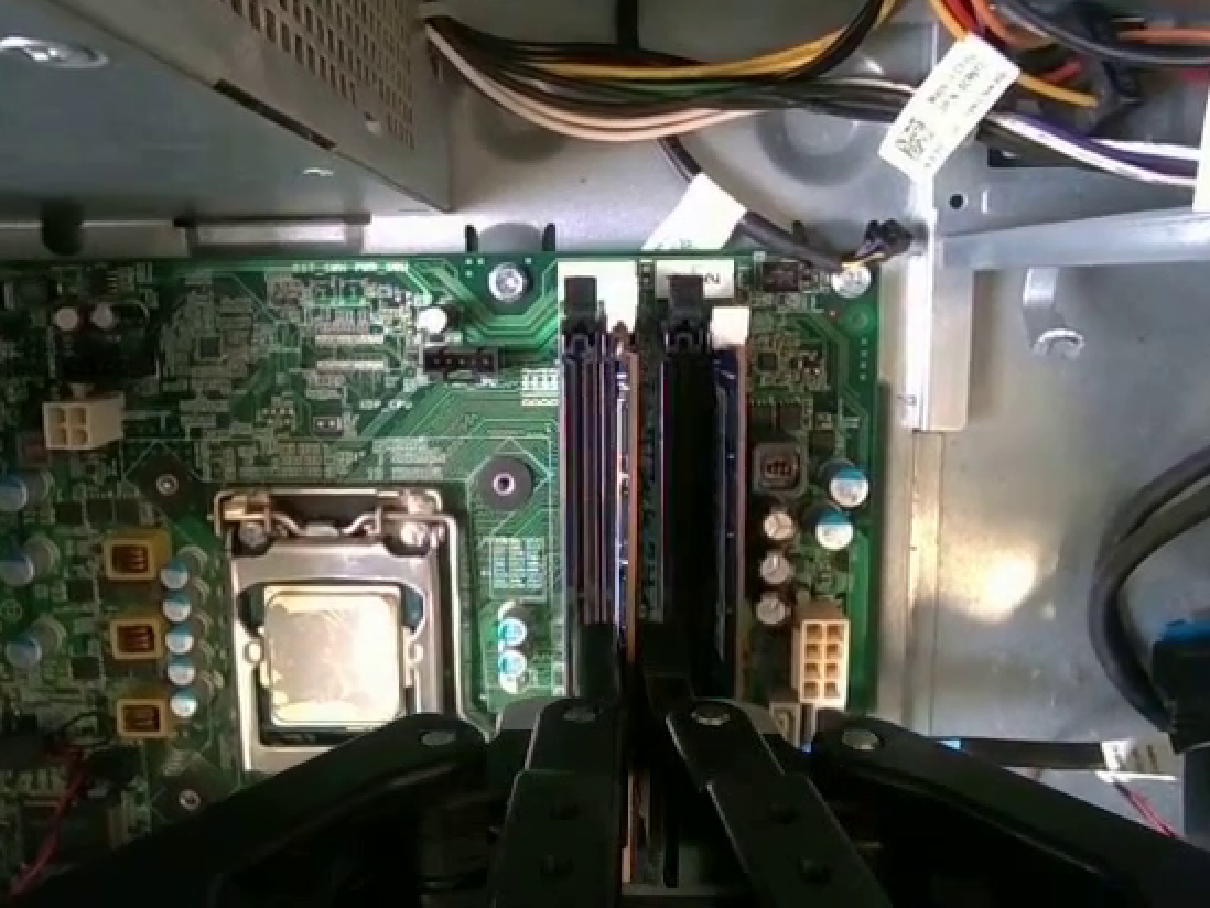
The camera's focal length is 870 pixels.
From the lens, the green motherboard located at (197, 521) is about 0.193 m away.
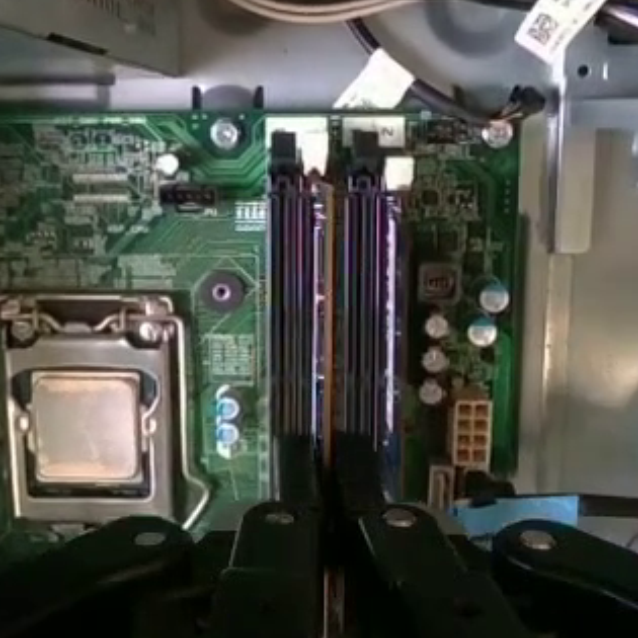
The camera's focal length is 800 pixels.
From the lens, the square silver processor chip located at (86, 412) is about 0.222 m away.
